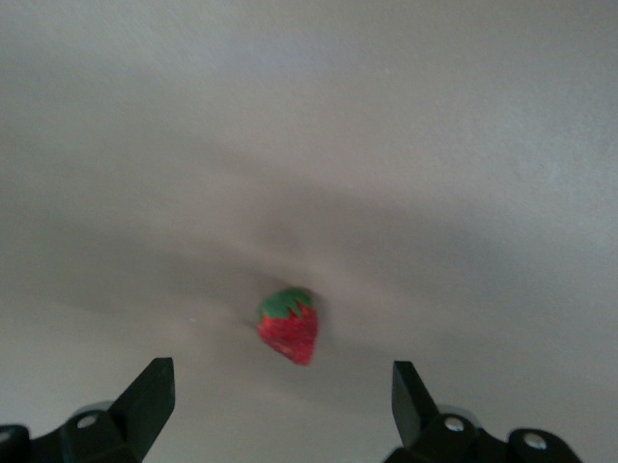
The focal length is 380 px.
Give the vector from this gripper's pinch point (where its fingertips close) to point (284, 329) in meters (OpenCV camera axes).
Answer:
(-0.002, -0.013, 0.019)

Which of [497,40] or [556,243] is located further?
[556,243]

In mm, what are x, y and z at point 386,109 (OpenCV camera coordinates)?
(36, -59, 177)

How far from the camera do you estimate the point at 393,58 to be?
170 millimetres

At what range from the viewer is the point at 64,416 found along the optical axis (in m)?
0.227

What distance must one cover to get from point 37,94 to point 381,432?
0.263 m

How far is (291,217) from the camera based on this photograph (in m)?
0.192

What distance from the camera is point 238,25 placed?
16.6cm

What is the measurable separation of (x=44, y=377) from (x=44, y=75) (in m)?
0.169

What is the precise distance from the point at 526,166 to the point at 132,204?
0.199 metres

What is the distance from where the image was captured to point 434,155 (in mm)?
183

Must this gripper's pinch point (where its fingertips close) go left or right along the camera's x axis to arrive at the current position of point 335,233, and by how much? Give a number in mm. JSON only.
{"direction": "right", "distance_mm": 23}

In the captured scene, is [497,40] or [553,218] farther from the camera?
[553,218]

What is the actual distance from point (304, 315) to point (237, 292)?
0.140 ft

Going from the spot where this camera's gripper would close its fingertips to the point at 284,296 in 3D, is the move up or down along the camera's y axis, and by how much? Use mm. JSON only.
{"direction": "up", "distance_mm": 27}

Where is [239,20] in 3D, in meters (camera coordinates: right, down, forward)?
(-0.032, -0.095, 0.166)

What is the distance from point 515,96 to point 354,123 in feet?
0.251

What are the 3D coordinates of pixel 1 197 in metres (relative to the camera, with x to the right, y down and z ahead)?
(-0.157, -0.018, 0.188)

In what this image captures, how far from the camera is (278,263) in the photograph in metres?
0.200

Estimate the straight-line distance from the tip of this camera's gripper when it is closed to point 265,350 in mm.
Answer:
54

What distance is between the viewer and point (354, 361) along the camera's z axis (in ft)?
0.712

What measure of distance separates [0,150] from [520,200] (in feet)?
0.855

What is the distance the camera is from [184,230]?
194 millimetres

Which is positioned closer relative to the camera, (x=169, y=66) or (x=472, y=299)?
(x=169, y=66)

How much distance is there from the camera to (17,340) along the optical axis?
212mm
